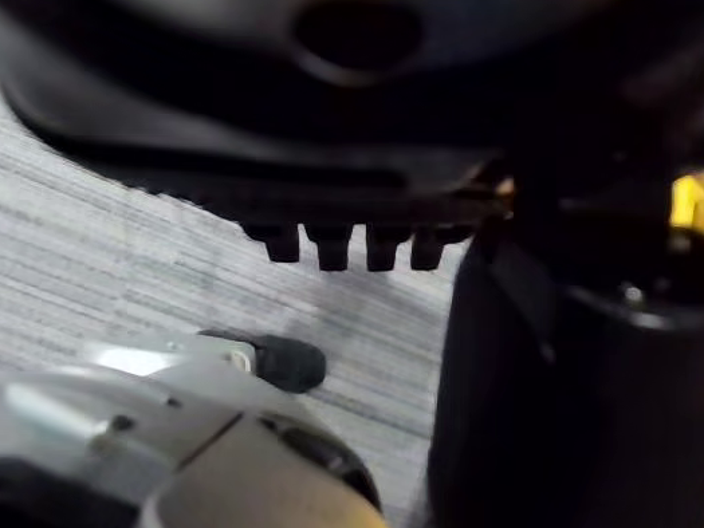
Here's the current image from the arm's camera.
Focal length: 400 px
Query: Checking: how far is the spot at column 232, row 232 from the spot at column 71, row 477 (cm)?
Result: 49.8 cm
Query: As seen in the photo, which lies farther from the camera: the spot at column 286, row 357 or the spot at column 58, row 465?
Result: The spot at column 286, row 357
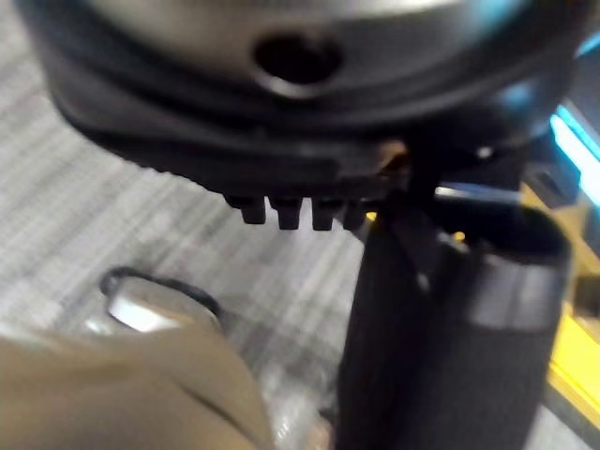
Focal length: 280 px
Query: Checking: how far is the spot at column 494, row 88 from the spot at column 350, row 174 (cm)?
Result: 2.8 cm
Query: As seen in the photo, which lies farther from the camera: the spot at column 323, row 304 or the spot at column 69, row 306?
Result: The spot at column 323, row 304
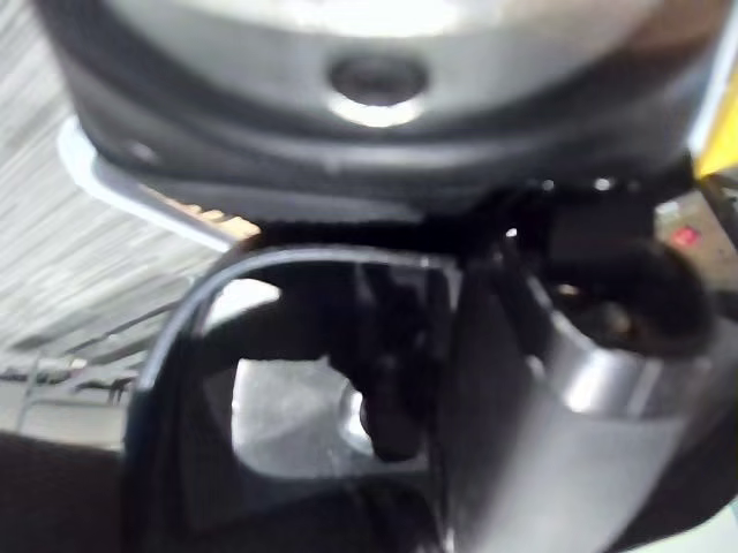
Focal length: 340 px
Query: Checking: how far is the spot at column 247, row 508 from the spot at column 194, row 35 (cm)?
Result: 11.4 cm
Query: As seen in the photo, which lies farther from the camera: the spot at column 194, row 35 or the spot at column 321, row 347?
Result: The spot at column 321, row 347
